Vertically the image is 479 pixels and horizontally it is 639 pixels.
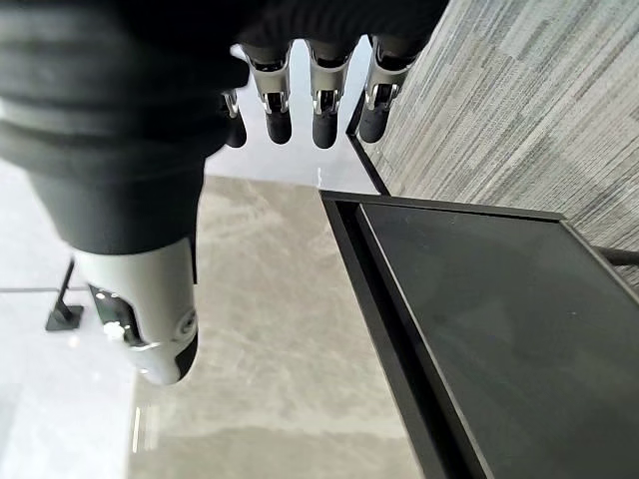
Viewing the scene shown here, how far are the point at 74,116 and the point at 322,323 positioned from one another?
18.9 cm

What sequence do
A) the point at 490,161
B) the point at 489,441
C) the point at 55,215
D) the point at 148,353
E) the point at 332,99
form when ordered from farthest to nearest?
1. the point at 490,161
2. the point at 489,441
3. the point at 332,99
4. the point at 148,353
5. the point at 55,215

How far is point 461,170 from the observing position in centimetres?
94.1

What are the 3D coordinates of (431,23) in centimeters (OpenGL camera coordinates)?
(2.8, 5.1, -6.9)

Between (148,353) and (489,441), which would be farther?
(489,441)

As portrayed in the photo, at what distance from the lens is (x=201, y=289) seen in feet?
0.676

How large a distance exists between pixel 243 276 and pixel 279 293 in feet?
0.092

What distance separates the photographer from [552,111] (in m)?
0.711

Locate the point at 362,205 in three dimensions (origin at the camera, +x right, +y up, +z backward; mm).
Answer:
(60, 51, -322)

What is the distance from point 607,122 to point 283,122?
2.563 ft

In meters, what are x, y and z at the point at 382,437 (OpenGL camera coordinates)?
(0.044, -0.103, -0.179)

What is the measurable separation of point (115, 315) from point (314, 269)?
0.576 feet

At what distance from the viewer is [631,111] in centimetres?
57.9

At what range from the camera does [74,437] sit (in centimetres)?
54.0

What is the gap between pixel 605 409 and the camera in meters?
0.271

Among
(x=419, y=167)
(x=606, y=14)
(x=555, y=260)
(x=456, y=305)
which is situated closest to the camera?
(x=456, y=305)

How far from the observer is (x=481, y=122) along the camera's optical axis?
2.863 ft

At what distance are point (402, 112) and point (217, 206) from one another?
1.124m

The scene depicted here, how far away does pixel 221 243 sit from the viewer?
0.235 metres

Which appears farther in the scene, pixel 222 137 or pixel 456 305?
pixel 456 305

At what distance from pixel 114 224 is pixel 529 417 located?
1.026 ft

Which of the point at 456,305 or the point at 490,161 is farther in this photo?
the point at 490,161

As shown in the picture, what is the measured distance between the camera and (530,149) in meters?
0.761
